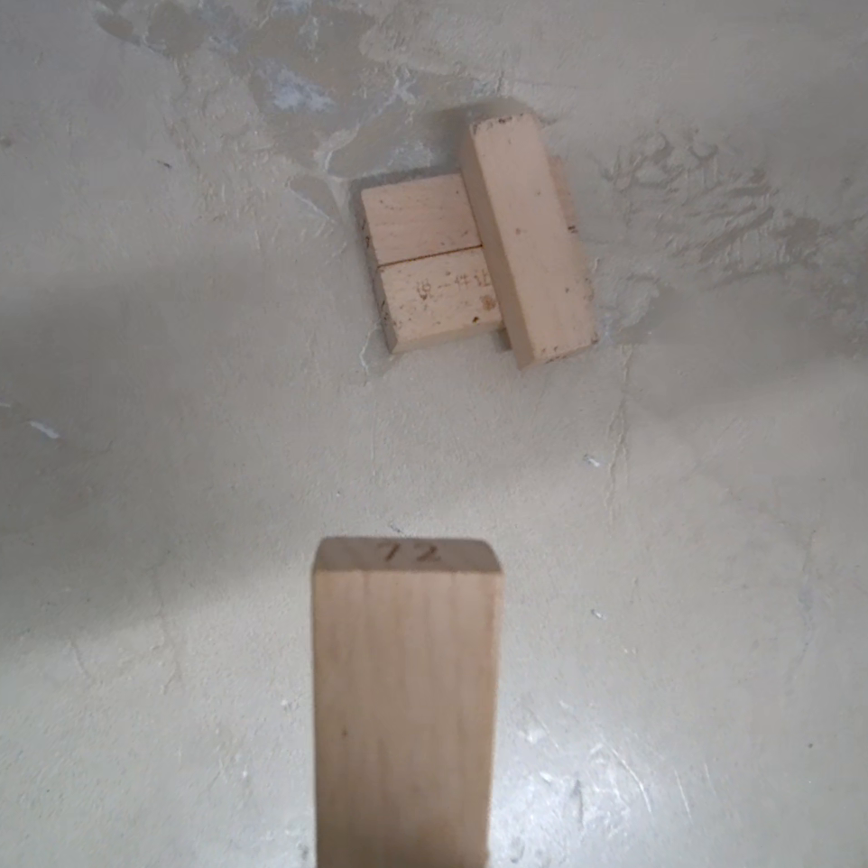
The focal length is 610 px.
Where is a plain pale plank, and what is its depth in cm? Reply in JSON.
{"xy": [408, 598], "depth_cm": 7.7}
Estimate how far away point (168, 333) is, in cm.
20.4
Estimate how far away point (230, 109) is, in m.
0.212
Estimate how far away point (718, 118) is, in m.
0.248
